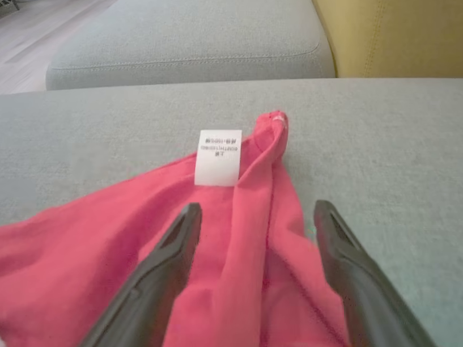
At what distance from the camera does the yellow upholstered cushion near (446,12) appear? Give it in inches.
approx. 13.9 inches
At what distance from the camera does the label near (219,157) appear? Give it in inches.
approx. 6.3 inches
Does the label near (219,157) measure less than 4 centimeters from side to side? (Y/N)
Y
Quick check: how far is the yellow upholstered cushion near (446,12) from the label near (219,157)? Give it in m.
approx. 0.392 meters
